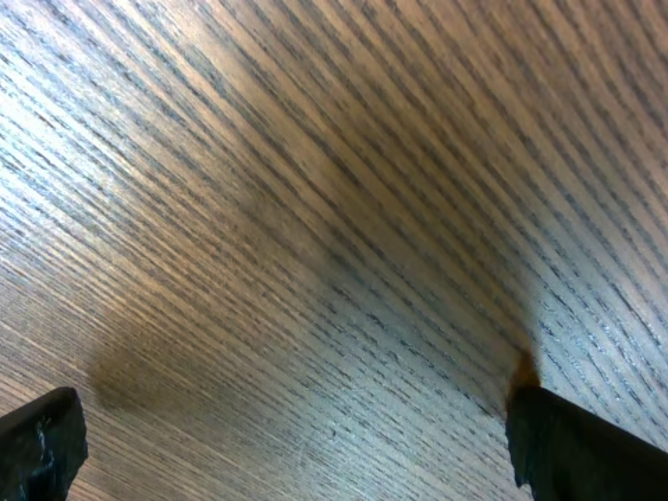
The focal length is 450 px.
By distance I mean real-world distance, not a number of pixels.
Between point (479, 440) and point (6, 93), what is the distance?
4.65 inches

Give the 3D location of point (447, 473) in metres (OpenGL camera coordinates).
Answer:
(0.028, -0.055, -0.113)

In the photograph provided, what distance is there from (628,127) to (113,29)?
0.269 ft

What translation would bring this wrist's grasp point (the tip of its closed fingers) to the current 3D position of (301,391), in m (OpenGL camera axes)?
(-0.001, 0.003, -0.005)

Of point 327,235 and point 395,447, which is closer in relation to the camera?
point 327,235

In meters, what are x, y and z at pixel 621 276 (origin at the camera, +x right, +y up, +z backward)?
(0.054, -0.005, -0.087)

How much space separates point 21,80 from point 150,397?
0.069 m

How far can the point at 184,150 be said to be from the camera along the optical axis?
75mm

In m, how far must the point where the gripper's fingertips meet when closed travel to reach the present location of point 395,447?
0.028

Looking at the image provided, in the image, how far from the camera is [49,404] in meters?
0.081

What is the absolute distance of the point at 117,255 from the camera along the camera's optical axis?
0.276 feet

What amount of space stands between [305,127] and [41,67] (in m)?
0.043

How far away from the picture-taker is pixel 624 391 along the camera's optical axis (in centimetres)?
10.0

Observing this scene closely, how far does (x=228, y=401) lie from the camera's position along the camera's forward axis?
0.101 metres

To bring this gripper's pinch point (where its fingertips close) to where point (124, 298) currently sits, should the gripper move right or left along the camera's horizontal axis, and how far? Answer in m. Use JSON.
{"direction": "left", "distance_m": 0.035}

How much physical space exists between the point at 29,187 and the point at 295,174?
0.048 meters

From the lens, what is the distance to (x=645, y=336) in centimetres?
9.4

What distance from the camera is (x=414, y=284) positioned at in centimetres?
8.8

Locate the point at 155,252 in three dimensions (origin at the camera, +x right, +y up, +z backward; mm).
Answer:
(-34, 0, -84)

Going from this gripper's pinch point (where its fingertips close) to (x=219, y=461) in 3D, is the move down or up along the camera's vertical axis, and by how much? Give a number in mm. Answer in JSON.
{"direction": "down", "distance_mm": 19}

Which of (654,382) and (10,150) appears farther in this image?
(654,382)

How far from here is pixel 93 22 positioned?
0.066 meters

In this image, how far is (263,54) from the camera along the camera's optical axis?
6.9cm

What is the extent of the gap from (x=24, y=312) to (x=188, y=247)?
4.0cm

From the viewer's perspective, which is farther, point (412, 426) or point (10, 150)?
point (412, 426)
